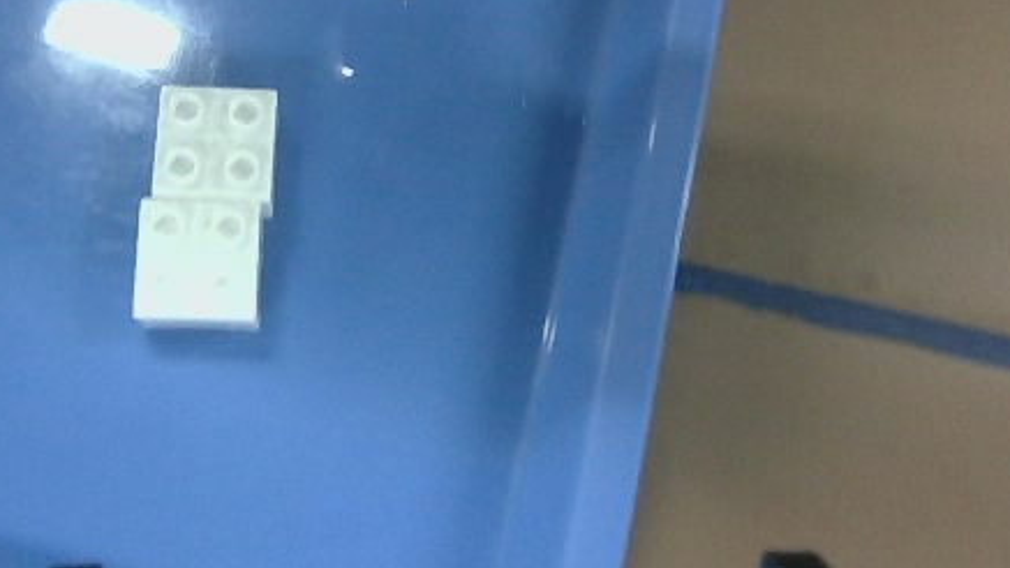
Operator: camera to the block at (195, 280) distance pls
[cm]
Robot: Approx. 27.8cm
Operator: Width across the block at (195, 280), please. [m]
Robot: Approx. 0.032m
